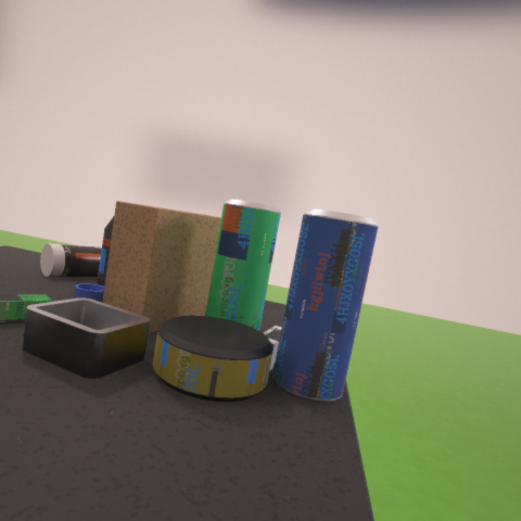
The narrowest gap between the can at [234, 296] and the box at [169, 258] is 3.0 cm.
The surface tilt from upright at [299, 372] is 0°.
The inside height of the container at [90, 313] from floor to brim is 2.5 cm.
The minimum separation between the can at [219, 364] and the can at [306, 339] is 0.6 cm.
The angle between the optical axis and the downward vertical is 84°.
